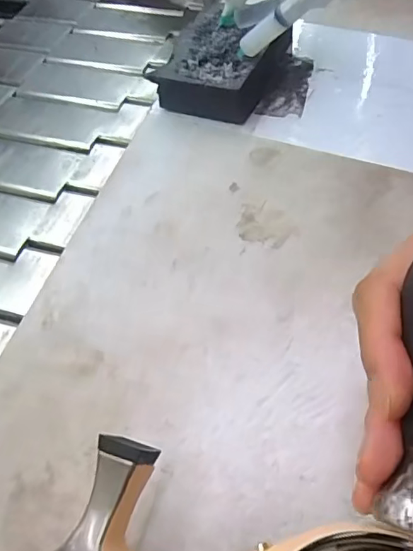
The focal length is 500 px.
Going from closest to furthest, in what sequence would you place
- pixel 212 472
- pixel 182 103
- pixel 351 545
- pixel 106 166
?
pixel 351 545 < pixel 212 472 < pixel 182 103 < pixel 106 166

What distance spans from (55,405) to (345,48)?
37.9cm

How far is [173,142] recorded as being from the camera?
39.4 cm

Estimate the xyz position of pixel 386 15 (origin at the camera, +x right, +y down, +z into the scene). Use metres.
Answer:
(0.179, -0.258, 0.463)

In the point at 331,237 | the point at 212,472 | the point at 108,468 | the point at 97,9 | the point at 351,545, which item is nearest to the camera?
the point at 351,545

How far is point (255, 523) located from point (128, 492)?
2.70 inches

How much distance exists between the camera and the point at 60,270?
334 millimetres

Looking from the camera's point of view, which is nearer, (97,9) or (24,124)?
(24,124)

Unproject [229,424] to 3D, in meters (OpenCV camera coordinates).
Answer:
(0.012, 0.076, 0.271)

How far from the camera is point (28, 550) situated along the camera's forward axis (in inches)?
9.83

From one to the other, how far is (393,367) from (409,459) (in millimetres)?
31

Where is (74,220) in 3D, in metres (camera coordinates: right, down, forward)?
(-0.110, -0.047, 0.432)

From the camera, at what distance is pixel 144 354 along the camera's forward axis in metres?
0.294

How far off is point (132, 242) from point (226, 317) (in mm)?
86

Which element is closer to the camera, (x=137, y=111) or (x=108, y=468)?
(x=108, y=468)

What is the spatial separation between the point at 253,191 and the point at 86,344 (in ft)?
0.491

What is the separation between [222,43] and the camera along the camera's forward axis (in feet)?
1.336

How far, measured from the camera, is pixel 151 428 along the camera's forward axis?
0.272 m

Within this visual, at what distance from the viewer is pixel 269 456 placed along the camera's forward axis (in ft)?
0.854

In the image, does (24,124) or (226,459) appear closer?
(226,459)

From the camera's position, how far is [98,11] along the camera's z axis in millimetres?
632

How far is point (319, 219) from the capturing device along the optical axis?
334mm

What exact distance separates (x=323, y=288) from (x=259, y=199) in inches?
3.20
